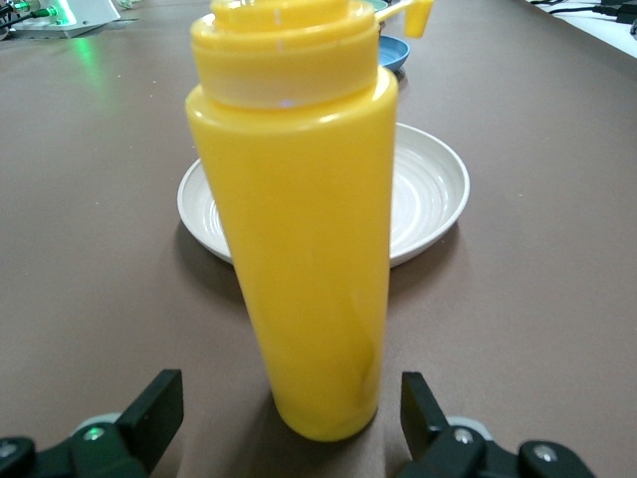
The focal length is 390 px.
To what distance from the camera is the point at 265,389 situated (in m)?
0.176

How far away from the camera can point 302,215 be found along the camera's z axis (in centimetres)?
8.4

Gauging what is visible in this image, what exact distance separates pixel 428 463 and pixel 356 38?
9.4 cm

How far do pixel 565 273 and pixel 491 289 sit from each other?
0.157 feet

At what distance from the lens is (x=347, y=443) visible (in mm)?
156

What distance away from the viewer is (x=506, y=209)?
27.1cm

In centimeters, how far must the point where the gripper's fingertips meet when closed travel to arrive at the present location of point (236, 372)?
3.6

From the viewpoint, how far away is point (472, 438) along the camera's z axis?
0.102 meters

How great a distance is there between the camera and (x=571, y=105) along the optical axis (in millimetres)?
407

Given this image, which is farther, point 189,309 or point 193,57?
point 193,57

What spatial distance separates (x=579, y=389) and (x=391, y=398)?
83 mm

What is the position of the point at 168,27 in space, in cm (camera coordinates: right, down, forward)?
(-33.8, -47.3, 84.7)

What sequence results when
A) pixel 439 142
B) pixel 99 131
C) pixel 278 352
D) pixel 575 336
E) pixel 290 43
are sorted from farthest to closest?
pixel 99 131 > pixel 439 142 > pixel 575 336 > pixel 278 352 > pixel 290 43

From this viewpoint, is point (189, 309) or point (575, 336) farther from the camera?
point (189, 309)

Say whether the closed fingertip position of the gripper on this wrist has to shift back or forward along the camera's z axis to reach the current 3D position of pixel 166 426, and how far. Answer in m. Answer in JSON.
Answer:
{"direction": "back", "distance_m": 0.029}

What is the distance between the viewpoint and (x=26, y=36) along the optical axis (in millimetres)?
818

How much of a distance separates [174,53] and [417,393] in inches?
28.27

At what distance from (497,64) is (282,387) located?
0.552 metres

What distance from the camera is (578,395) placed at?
0.166m

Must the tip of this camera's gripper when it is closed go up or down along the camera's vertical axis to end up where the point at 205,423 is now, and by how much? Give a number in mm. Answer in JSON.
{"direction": "down", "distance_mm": 19}

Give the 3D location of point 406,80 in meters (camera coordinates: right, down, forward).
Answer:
(0.110, -0.207, 0.495)

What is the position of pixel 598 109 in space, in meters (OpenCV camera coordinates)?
(0.289, -0.137, 0.397)

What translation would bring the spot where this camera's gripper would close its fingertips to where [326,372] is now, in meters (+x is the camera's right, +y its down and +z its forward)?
(0.013, -0.017, -0.040)

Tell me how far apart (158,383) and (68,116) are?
1.489 ft

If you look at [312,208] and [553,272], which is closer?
[312,208]

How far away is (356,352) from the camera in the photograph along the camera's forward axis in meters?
0.122

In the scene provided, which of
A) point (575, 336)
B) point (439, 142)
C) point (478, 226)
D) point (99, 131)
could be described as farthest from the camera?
point (99, 131)
